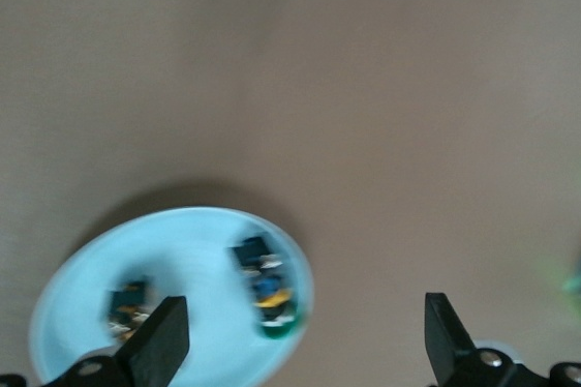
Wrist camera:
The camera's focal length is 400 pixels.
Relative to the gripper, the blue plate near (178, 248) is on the left.
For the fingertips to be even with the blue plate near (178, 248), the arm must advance 4.8 inches.
